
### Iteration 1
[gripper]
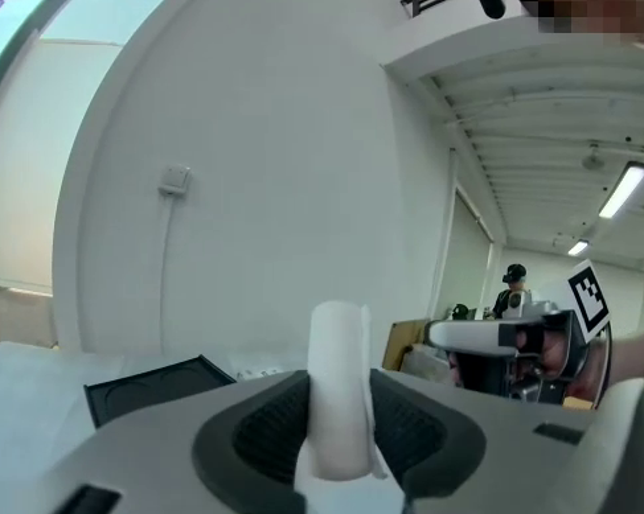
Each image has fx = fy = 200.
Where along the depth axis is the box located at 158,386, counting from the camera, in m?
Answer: Roughly 0.252 meters.

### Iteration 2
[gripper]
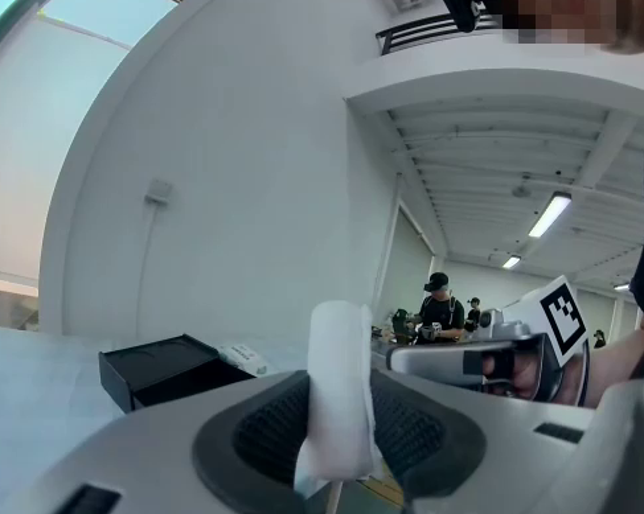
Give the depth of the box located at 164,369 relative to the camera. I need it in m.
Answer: Roughly 0.315 meters.
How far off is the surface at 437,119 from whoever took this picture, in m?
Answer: Roughly 1.475 meters.
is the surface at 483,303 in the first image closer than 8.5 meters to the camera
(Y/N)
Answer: Y.
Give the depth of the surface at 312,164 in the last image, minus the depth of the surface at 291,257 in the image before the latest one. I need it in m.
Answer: 0.365 meters.
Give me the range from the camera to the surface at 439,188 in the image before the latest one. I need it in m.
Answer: Roughly 1.592 meters.
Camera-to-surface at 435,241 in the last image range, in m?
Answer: Roughly 4.072 meters.
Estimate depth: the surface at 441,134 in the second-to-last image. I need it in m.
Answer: Roughly 1.555 meters.
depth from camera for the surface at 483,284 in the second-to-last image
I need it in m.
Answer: Roughly 3.822 meters.
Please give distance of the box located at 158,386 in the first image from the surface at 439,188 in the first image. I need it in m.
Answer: Roughly 2.074 meters.
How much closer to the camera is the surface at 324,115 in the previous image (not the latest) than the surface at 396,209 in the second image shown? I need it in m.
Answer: 1.318 meters.
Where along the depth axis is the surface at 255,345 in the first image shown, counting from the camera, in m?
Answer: Roughly 0.756 meters.
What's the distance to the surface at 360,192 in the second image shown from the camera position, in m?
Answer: Roughly 1.627 meters.
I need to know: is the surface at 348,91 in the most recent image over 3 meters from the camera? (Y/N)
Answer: N.
